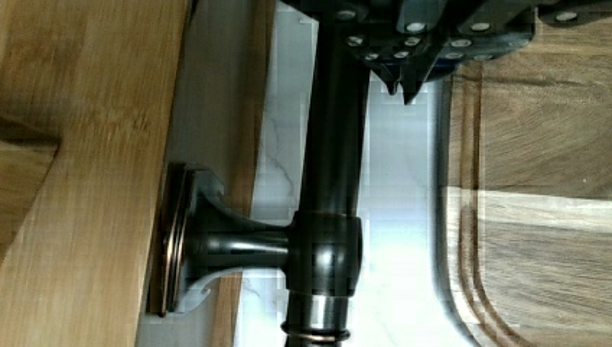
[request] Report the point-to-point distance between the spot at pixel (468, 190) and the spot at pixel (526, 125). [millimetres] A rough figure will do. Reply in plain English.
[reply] About 46 mm apart.
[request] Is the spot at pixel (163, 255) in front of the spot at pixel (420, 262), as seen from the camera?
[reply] Yes.
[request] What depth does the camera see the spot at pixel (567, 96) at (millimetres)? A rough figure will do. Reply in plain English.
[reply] I'd say 234 mm.
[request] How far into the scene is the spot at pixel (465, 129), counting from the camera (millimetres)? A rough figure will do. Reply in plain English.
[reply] Around 232 mm.
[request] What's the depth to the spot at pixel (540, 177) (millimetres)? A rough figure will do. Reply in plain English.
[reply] Around 227 mm.
